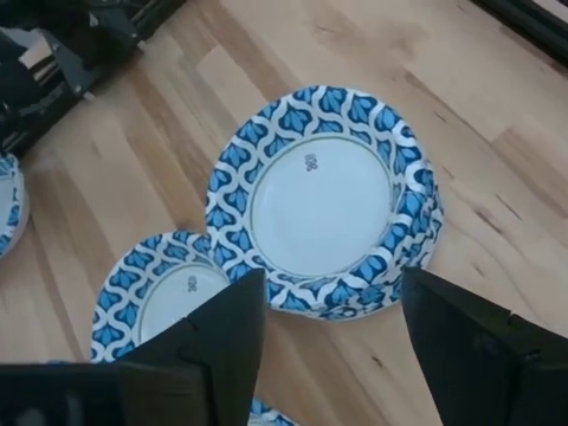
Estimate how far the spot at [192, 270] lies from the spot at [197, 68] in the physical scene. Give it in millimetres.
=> 265 mm
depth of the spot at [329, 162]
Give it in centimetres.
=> 34.0 cm
